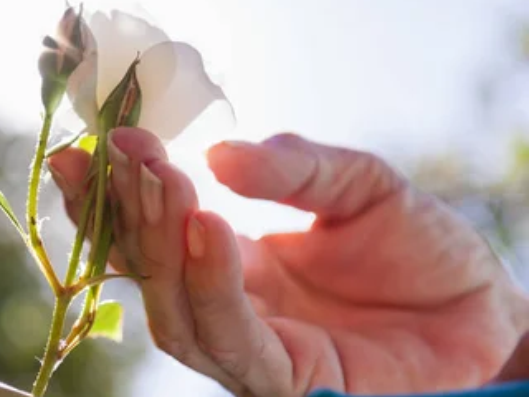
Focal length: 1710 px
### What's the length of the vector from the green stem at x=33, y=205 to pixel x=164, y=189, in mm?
41

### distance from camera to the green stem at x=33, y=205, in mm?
408

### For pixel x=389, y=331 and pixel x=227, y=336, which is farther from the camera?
pixel x=389, y=331

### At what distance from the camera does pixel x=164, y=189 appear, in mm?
434

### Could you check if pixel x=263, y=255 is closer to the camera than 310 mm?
no

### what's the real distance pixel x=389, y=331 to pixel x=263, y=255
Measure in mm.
51

